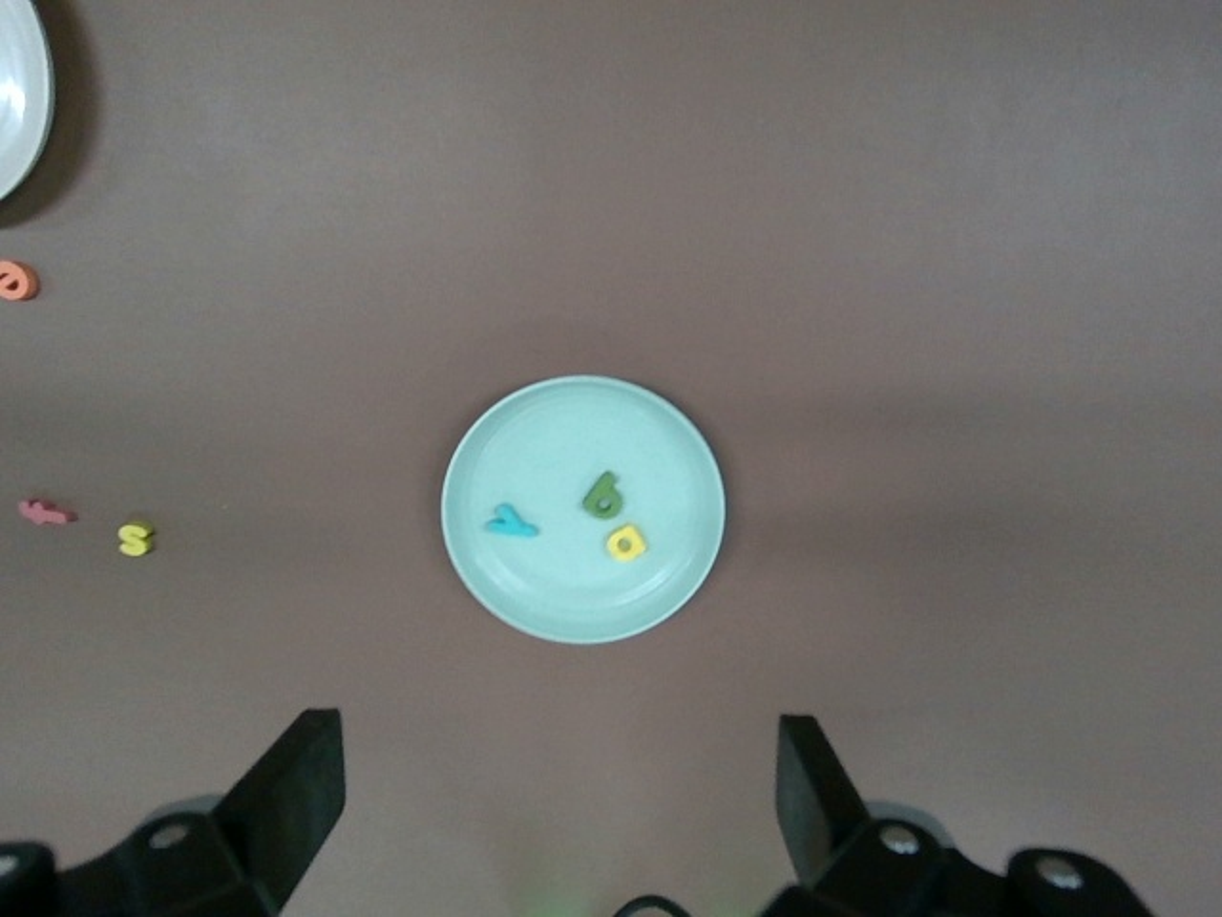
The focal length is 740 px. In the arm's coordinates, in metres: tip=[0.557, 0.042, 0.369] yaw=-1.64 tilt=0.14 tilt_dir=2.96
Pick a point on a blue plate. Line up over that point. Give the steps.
Blue plate: at (583, 495)
Spot straight below the gripper: (602, 415)
Offset right in the image ≈ -0.015 m
Offset up in the image ≈ -0.059 m
Image right, in the arm's axes = (cos(yaw), sin(yaw)) = (cos(-1.64), sin(-1.64)) = (-0.069, -0.998)
Image up, in the arm's axes = (-sin(yaw), cos(yaw)) = (0.998, -0.069)
Move = offset right × image right + offset up × image up = -0.015 × (-0.069, -0.998) + (-0.059) × (0.998, -0.069) = (-0.058, 0.019) m
Target = tip + move = (0.557, 0.042) + (-0.058, 0.019) = (0.499, 0.061) m
Distance to move = √((-0.058)² + 0.019²) = 0.061 m
Already lined up (within 0.02 m)? 0.061 ≥ 0.02, so no
